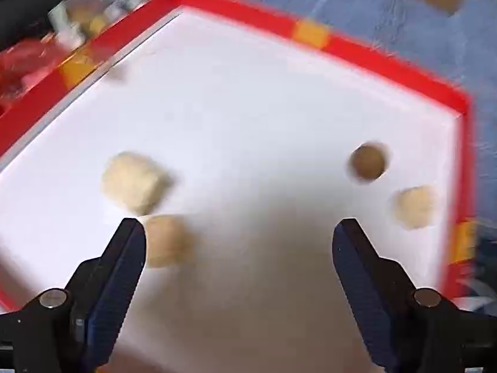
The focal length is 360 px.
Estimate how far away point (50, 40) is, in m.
0.670
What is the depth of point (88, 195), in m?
0.188
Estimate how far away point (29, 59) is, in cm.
60.6
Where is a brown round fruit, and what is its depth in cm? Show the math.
Location: (369, 161)
Edges: (354, 174), (385, 148)
Apparent size = √((385 - 354)² + (174 - 148)²) = 40 px
Real size ≈ 2.4 cm
Distance from the camera = focal length · real size / apparent size = 360 · 2.4 / 40 = 21.6 cm
